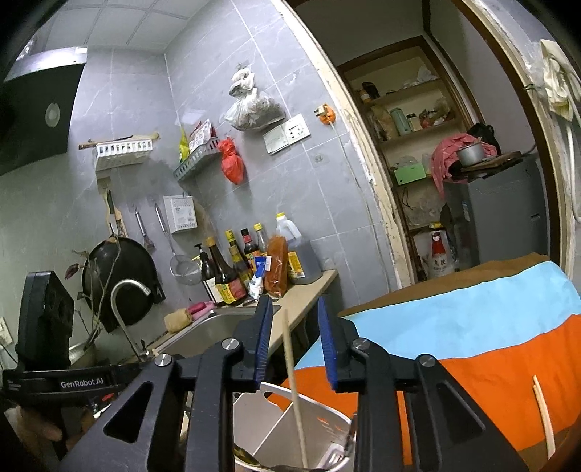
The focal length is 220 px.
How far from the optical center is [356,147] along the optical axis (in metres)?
0.626

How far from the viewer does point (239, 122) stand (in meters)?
0.673

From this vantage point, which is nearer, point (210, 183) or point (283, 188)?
point (283, 188)

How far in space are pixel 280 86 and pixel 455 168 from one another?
1233mm

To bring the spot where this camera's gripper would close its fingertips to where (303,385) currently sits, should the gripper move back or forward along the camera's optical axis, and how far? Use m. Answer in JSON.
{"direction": "forward", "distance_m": 0.162}

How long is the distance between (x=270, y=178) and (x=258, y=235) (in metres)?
0.230

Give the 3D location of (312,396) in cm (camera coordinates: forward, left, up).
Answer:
(26.2, -2.8, -21.4)

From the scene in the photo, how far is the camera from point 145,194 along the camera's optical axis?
77.2 cm

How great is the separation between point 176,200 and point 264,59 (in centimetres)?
67.5

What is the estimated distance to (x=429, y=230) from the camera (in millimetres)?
1629

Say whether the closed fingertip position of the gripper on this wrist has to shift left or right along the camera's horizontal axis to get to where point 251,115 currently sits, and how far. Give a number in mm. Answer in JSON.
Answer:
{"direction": "left", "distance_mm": 139}

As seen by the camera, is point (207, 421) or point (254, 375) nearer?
point (207, 421)

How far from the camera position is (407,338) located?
0.287 m

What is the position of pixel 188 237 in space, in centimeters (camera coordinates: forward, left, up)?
(90.9, 45.6, 2.9)

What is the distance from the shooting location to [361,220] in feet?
2.265

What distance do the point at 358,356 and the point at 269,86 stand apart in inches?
34.33

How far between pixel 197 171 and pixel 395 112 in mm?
1654

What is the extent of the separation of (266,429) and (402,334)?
0.242m

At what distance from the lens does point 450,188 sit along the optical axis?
102.5cm

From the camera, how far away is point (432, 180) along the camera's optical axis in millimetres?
1550

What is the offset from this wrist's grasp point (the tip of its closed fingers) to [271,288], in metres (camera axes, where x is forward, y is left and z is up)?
(0.612, 0.071, -0.110)

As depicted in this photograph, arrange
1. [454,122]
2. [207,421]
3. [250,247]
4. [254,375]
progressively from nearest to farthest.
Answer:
[207,421], [254,375], [250,247], [454,122]

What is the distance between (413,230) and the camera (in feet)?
5.695

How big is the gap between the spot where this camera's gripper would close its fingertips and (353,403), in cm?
20.5

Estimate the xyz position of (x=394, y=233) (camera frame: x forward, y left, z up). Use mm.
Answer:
(659, -327, 36)

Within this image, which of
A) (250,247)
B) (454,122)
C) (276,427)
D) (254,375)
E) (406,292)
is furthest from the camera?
(454,122)

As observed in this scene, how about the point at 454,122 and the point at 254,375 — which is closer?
the point at 254,375
